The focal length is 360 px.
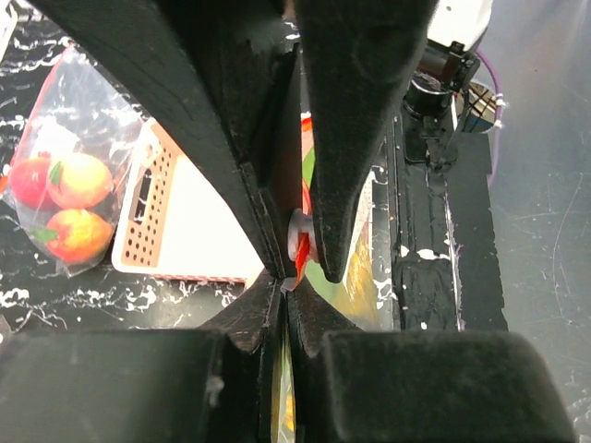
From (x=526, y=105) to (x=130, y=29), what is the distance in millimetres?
608

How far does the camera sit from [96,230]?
0.468 metres

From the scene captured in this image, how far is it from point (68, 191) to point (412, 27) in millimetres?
512

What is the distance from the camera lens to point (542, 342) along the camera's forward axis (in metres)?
0.410

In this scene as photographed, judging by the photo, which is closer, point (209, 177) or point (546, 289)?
point (209, 177)

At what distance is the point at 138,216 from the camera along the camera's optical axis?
1.495 feet

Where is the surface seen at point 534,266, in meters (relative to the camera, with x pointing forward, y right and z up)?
(0.440, 0.302, -0.052)

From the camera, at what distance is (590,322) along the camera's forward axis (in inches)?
16.23

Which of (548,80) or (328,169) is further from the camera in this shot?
(548,80)

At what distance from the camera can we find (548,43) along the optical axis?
21.55 inches

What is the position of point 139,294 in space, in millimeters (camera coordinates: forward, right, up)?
(485, -200, -95)

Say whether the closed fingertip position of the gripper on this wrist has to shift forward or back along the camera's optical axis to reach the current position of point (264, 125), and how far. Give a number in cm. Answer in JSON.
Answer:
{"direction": "back", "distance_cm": 6.5}

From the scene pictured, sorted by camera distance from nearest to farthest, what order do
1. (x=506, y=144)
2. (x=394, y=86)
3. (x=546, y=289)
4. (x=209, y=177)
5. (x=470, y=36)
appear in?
(x=394, y=86) → (x=209, y=177) → (x=470, y=36) → (x=546, y=289) → (x=506, y=144)

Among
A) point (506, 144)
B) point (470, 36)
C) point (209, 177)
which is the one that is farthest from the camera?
point (506, 144)

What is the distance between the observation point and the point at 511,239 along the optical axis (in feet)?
1.489

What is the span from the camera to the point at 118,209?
1.604 feet

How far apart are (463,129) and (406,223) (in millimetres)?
165

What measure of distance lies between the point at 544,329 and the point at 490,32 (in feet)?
1.488

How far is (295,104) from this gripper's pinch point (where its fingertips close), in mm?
68

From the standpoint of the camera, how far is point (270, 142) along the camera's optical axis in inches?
3.44

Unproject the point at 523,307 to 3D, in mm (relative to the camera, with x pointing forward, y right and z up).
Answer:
(425, 279, -99)

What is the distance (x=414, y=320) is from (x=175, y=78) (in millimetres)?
439

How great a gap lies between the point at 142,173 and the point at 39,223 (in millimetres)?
150

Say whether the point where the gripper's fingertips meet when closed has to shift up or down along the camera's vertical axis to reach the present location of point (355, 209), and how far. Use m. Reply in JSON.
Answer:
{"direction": "up", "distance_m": 0.023}

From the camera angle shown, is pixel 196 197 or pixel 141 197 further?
pixel 196 197

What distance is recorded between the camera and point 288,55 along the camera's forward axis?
101 mm

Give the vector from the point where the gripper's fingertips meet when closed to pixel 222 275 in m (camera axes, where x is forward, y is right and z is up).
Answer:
(0.284, -0.078, -0.043)
